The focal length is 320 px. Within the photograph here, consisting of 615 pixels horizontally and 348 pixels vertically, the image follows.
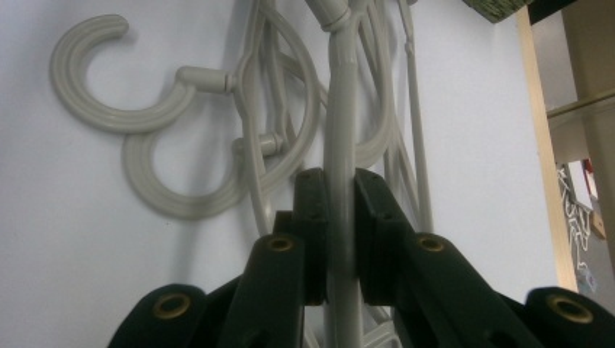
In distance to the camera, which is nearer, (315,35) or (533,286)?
(315,35)

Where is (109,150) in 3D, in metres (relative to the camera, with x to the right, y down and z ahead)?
(-0.095, -0.012, 0.152)

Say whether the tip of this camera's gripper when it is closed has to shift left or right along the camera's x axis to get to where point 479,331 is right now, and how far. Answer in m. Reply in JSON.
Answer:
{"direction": "right", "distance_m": 0.018}

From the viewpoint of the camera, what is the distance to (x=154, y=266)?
0.492 ft

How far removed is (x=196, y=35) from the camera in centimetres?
18.8

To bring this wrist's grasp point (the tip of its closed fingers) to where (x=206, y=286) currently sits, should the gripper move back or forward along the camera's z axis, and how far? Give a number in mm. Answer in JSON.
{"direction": "forward", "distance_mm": 47}

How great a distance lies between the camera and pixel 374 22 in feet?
0.869

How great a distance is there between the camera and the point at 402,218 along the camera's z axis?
0.262 ft

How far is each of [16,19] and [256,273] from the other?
174mm

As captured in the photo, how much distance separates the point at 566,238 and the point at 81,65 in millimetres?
510

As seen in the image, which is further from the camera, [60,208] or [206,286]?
[206,286]

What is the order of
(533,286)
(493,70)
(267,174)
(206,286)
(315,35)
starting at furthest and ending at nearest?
(493,70), (533,286), (315,35), (267,174), (206,286)

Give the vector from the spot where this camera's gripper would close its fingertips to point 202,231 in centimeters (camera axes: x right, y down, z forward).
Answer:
(-6.3, 2.1, 5.2)

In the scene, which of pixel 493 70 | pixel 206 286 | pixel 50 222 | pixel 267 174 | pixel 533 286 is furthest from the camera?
pixel 493 70

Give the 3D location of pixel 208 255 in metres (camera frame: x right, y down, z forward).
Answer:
(-0.051, 0.042, 0.163)

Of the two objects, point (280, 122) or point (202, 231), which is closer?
point (202, 231)

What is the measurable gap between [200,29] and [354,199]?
0.504ft

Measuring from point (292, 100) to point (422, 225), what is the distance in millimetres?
137

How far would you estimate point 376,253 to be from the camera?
80 mm

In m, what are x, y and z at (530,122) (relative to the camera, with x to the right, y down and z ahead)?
(0.271, -0.064, 0.378)

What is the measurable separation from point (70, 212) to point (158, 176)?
40 mm

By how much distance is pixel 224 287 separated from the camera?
6.7cm

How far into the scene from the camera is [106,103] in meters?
0.155

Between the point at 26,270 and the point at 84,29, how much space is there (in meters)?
0.116

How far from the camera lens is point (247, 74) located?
19.6cm

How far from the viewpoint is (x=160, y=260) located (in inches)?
5.97

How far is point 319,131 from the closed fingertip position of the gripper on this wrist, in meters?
0.111
